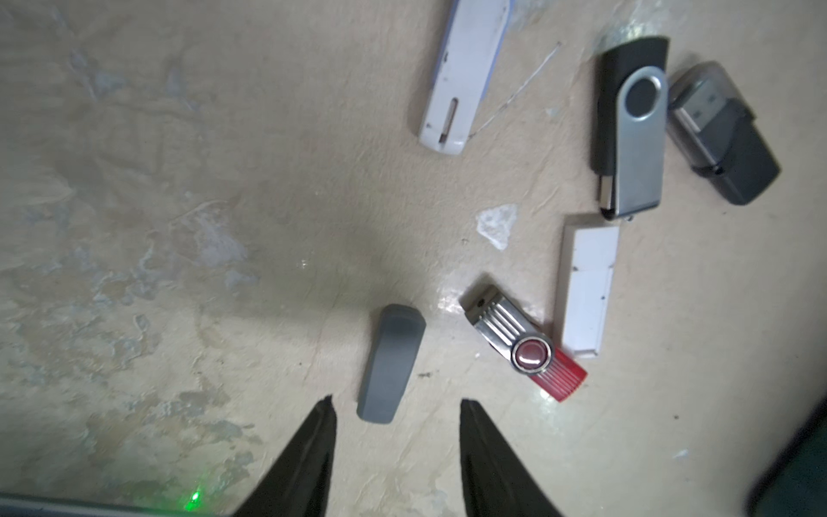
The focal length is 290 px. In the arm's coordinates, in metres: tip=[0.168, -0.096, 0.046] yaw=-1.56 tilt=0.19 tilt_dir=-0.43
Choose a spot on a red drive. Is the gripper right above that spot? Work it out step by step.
Red drive: pixel (501, 322)
Going straight down, the gripper lands at: (400, 360)
Error right in the picture ~ 0.041 m
Error up in the picture ~ 0.018 m
Picture right, in the arm's axes = (cos(yaw), sin(yaw)) = (cos(-1.56), sin(-1.56)) = (0.011, -1.000)
Picture up, in the arm's axes = (-sin(yaw), cos(yaw)) = (1.000, 0.011)
Move = error right * picture right + error up * picture up = 0.041 * (0.011, -1.000) + 0.018 * (1.000, 0.011) = (0.018, -0.041) m
Target = tip + move = (0.168, -0.096) + (0.018, -0.041) = (0.186, -0.137) m
Length of the move = sqrt(0.018**2 + (-0.041)**2) = 0.045 m
Lined up (within 0.02 m)? 0.045 >= 0.02, so no
